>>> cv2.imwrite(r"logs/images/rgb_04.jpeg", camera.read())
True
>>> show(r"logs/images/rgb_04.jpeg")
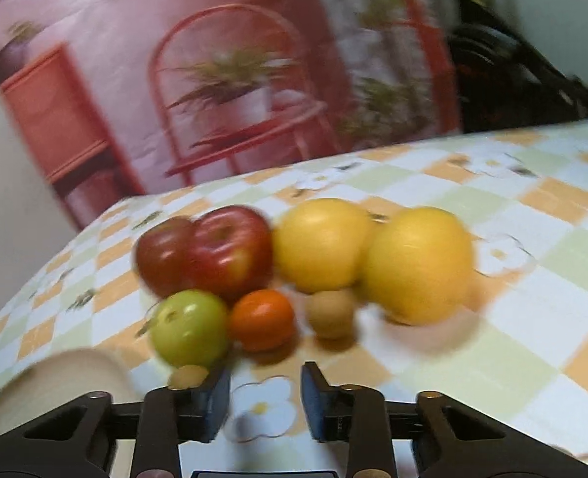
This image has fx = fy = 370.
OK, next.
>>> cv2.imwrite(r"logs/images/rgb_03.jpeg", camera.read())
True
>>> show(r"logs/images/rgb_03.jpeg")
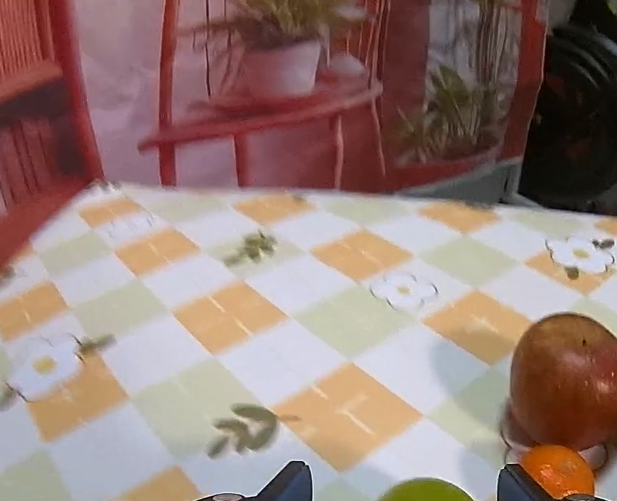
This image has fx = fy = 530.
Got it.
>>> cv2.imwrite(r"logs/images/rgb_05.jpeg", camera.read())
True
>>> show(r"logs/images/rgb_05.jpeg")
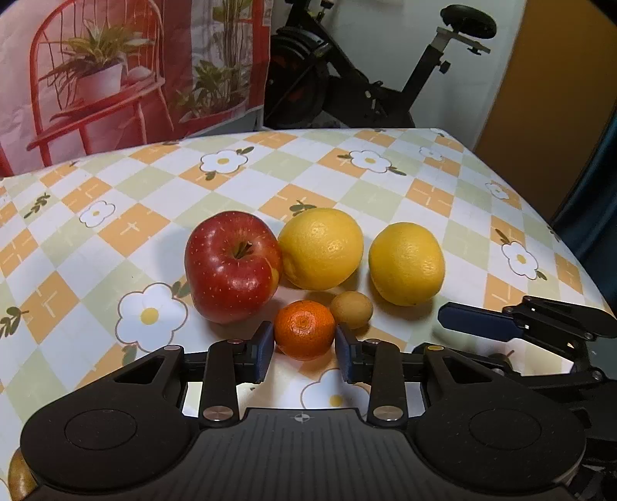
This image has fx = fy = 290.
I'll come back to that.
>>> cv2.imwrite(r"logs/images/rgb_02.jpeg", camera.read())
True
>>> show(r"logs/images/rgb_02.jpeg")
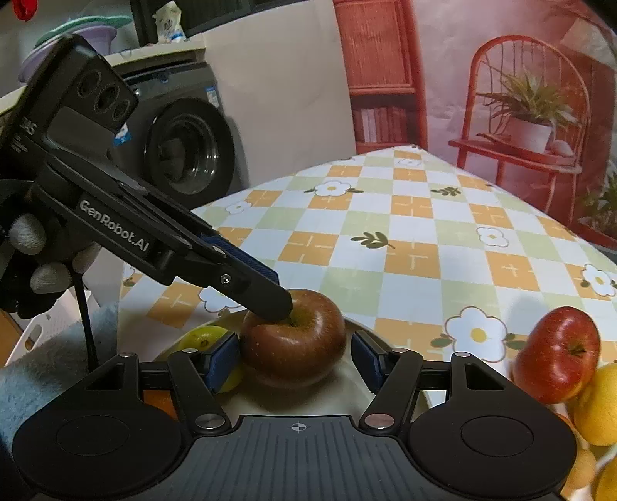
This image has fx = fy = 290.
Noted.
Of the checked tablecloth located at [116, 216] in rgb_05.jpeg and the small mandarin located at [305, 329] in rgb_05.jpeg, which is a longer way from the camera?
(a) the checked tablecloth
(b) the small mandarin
(a) the checked tablecloth

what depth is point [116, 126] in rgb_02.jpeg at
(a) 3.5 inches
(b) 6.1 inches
(b) 6.1 inches

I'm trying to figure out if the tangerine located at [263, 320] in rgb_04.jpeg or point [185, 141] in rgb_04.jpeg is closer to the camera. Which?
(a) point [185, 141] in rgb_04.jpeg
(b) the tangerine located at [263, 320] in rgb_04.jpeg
(b) the tangerine located at [263, 320] in rgb_04.jpeg

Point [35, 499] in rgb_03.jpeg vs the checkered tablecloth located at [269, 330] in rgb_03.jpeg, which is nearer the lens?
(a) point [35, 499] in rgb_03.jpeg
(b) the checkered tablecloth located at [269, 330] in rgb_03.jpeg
(a) point [35, 499] in rgb_03.jpeg

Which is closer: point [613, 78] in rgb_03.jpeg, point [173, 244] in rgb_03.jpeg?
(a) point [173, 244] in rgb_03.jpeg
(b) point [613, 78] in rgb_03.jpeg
(a) point [173, 244] in rgb_03.jpeg

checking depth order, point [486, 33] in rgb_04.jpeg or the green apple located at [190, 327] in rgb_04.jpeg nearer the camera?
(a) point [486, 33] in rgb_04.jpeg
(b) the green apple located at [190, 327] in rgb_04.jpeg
(b) the green apple located at [190, 327] in rgb_04.jpeg

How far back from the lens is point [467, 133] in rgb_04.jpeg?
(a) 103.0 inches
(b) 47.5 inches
(b) 47.5 inches

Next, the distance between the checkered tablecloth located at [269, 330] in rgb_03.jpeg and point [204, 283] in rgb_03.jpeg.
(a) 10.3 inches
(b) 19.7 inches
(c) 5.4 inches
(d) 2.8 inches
(d) 2.8 inches

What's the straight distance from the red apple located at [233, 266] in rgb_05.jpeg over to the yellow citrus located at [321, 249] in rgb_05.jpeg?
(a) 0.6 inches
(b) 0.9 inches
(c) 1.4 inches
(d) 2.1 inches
(d) 2.1 inches

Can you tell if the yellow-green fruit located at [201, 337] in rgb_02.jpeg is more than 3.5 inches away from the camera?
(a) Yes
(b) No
(a) Yes

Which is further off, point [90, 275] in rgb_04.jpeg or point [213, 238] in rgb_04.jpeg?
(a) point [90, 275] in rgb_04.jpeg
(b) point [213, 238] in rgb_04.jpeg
(a) point [90, 275] in rgb_04.jpeg

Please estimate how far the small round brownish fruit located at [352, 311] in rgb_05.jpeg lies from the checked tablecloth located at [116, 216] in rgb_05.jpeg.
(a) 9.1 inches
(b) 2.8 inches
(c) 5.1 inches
(a) 9.1 inches

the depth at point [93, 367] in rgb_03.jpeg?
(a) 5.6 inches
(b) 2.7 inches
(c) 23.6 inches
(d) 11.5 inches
(d) 11.5 inches

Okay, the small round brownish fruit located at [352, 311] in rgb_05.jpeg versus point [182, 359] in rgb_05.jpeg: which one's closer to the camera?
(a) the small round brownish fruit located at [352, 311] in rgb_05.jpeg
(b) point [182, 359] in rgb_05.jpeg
(b) point [182, 359] in rgb_05.jpeg

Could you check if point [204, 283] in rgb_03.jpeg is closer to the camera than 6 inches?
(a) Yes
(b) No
(b) No

